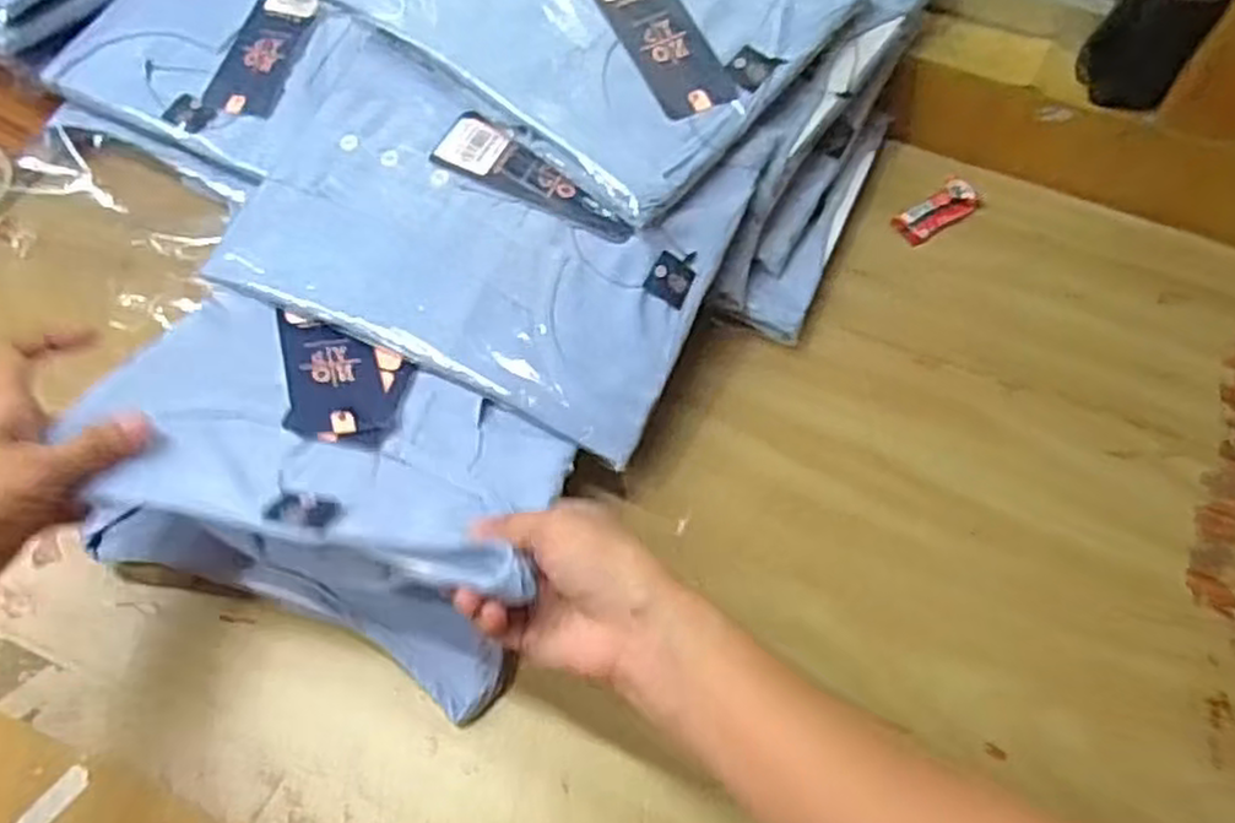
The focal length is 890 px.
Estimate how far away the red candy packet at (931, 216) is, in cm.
58.7
